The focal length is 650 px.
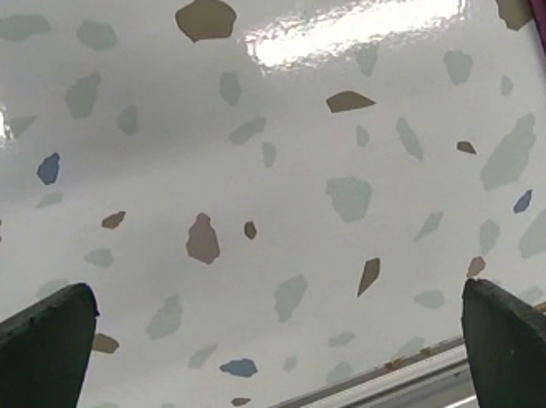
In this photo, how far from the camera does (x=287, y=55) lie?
0.219 meters

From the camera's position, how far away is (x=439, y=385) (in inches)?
12.13

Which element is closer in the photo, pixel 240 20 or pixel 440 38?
pixel 240 20

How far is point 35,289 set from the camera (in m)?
0.232

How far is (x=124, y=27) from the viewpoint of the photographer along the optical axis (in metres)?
0.202

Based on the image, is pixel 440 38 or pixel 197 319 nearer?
pixel 440 38

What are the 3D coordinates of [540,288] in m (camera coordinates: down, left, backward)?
(0.040, -0.126, -0.296)

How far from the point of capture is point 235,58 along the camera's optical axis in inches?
8.45

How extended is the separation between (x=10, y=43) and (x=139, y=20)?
3.9 centimetres

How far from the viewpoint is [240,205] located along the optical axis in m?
0.239

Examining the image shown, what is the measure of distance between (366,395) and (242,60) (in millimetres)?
168

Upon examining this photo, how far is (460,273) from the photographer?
280 millimetres

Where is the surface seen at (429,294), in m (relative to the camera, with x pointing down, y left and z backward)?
(0.040, -0.069, -0.280)

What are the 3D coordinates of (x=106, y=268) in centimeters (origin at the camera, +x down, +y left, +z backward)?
(2.3, 5.9, -23.6)

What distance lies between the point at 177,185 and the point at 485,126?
12.2 centimetres

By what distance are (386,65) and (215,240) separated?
0.294 feet

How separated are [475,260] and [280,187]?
0.327 ft

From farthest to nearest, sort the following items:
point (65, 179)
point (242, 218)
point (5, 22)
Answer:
point (242, 218) → point (65, 179) → point (5, 22)

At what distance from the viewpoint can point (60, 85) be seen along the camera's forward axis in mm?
205

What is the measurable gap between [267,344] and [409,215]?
79 millimetres

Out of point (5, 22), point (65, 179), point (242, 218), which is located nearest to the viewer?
point (5, 22)

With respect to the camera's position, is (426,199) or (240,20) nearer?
(240,20)

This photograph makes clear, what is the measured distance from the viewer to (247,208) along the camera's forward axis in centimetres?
24.0
